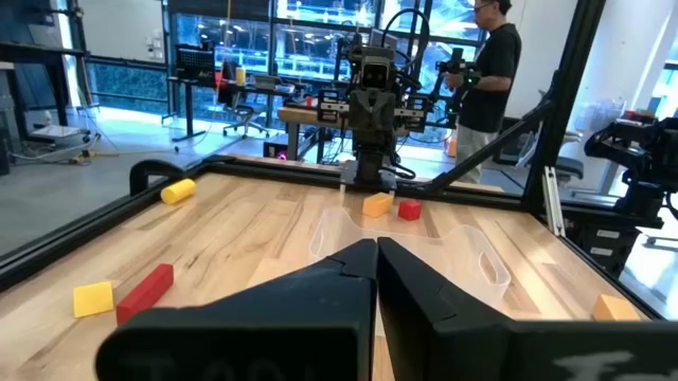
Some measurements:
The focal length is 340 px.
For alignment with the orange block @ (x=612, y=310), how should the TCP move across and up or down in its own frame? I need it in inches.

Aligning the claw with the orange block @ (x=612, y=310) in the gripper's own frame takes 11.6 in to the right and 7.9 in down.

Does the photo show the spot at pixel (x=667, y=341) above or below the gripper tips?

The spot at pixel (x=667, y=341) appears below the gripper tips in the photo.

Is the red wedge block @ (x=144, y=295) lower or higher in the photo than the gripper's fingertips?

In the photo, the red wedge block @ (x=144, y=295) appears lower than the gripper's fingertips.

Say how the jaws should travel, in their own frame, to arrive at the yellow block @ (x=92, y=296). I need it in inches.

Shift 10.0 in to the left, 6.0 in down and 7.1 in forward.

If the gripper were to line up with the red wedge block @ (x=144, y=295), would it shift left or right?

I'm going with left.

